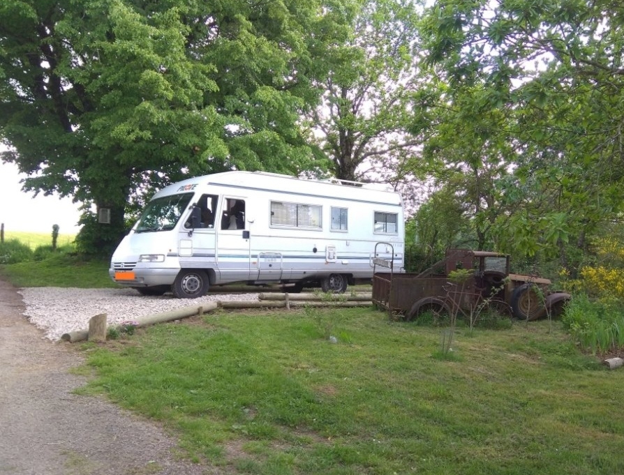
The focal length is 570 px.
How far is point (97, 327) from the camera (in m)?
8.047
